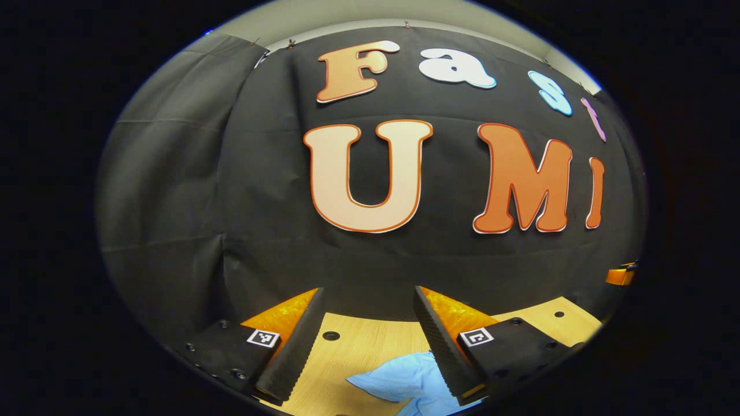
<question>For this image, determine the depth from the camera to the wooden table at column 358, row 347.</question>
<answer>40.9cm.</answer>
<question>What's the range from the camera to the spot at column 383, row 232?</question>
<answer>It's roughly 47.7cm from the lens.</answer>
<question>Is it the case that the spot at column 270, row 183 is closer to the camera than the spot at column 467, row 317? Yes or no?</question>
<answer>no</answer>
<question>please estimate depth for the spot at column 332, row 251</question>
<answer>It's about 53.3cm away.</answer>
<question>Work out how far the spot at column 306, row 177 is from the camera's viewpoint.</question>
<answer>The depth is 55.4cm.</answer>
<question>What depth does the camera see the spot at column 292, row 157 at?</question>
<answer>About 53.4cm from the camera.</answer>
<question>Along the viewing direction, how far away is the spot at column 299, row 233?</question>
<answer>It's roughly 56.3cm from the lens.</answer>
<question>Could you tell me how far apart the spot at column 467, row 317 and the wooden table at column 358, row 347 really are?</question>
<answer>50.7cm</answer>
